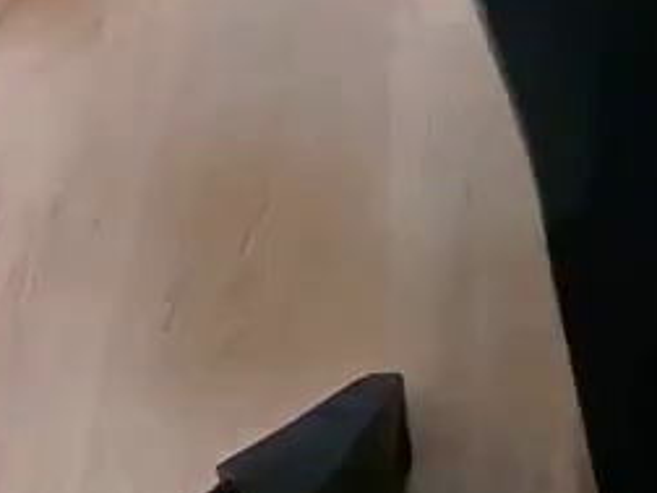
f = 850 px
what is distance of the spot at pixel (139, 397) to the camera
A: 29.1 cm
B: 46.8 cm
C: 11.2 cm
D: 18.0 cm

C

quick check: the spot at pixel (183, 173) or the spot at pixel (640, 353) closer to cam?
A: the spot at pixel (183, 173)
B: the spot at pixel (640, 353)

B

Depth estimate for the spot at pixel (603, 413), please.
A: 8.5 cm
B: 23.9 cm
C: 17.0 cm
D: 12.0 cm

A

the spot at pixel (580, 84) further from lens than the spot at pixel (241, 350)
A: No
B: Yes

A

From the viewpoint of this shot, is the spot at pixel (551, 408) under 6 cm away?
A: No
B: Yes

A

What's the 3D distance the spot at pixel (551, 408) to the spot at pixel (603, 413)? (in centimetres)

1.7 cm

